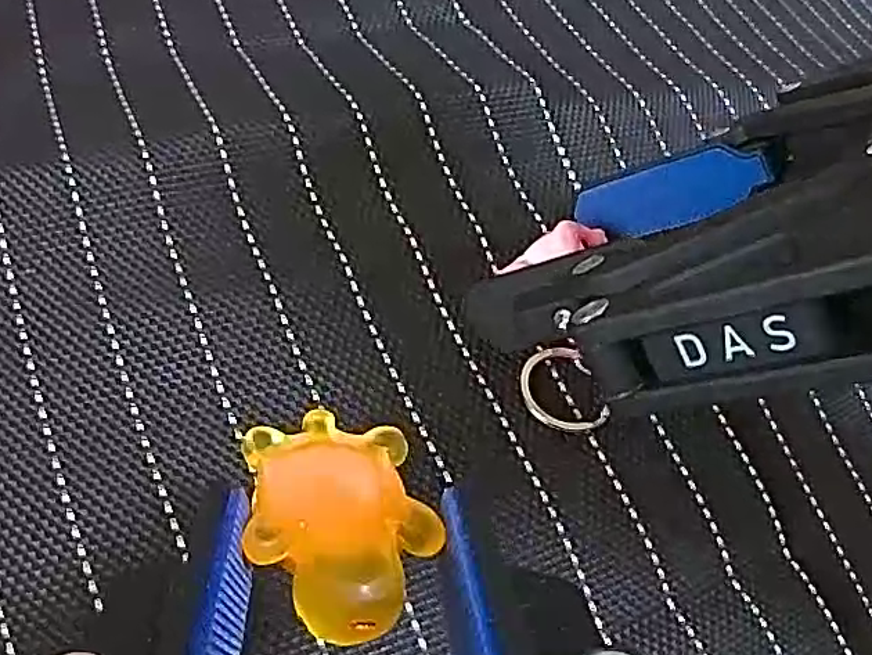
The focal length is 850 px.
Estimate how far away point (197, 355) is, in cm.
19.2
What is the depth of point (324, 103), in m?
0.236
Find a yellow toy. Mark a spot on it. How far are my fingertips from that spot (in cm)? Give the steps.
Where the fingertips would meet: pixel (343, 526), depth ~ 13.1 cm
Yellow toy: pixel (332, 514), depth ~ 12.0 cm
Forward = object depth - fingertip depth = 12.0 - 13.1 = -1.1 cm
Right of the fingertips ~ -0.2 cm
Down from the fingertips ~ -0.5 cm
Total distance = sqrt(forward**2 + right**2 + down**2) = sqrt((-1.1)**2 + (-0.2)**2 + (-0.5)**2) = 1.2 cm
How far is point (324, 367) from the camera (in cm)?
19.6
